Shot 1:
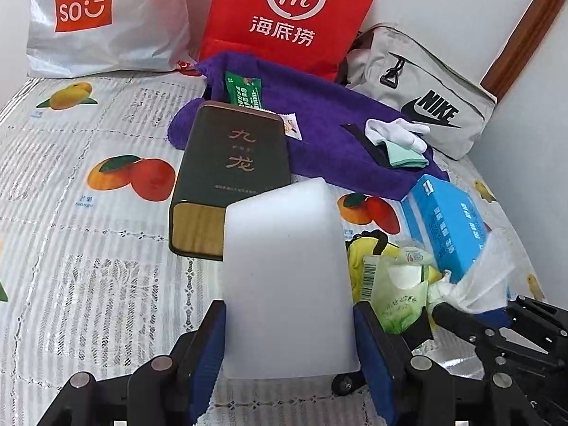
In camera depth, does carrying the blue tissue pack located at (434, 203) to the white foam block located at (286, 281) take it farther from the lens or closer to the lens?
closer
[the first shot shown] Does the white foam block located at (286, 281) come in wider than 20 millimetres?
yes
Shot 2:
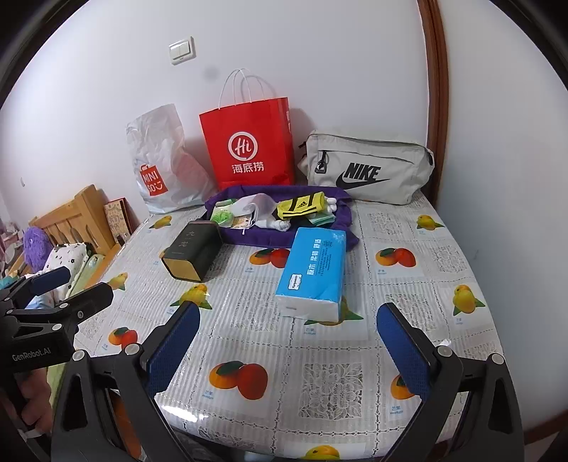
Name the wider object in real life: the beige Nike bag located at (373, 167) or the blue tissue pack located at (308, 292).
the beige Nike bag
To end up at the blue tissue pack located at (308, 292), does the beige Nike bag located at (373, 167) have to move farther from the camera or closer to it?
closer
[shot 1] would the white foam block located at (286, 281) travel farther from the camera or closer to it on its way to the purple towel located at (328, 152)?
farther
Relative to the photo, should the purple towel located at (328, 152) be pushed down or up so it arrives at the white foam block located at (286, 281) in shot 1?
down
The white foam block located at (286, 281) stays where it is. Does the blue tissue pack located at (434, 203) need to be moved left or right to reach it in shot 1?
left
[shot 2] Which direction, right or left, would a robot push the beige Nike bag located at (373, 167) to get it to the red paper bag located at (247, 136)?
left
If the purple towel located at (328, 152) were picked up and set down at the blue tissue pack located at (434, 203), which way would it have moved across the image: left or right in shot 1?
right
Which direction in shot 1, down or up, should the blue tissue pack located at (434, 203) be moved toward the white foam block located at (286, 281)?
down
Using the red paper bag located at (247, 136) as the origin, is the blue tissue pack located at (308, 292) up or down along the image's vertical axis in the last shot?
down
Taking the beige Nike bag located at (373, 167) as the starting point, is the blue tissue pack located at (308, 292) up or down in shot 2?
down
